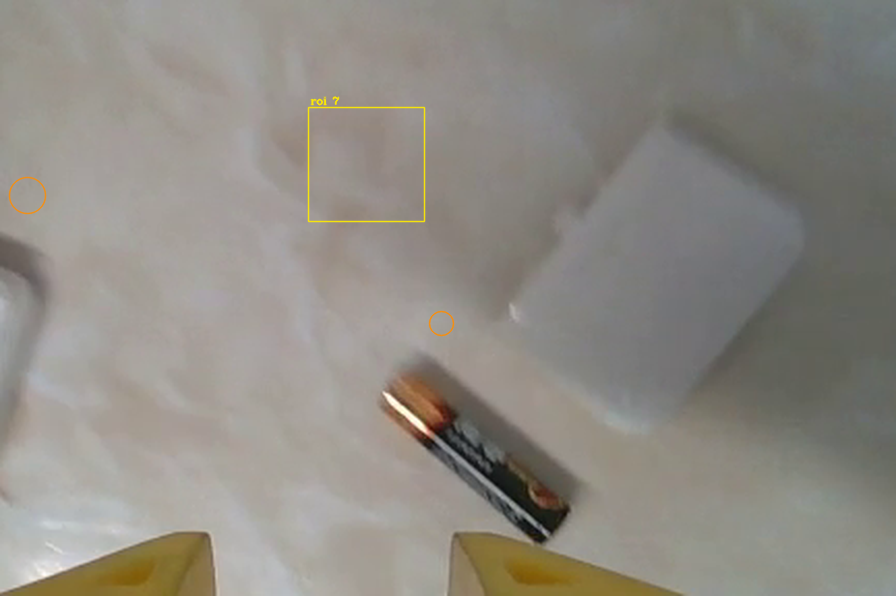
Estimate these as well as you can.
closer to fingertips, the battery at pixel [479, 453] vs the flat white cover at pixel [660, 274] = The battery
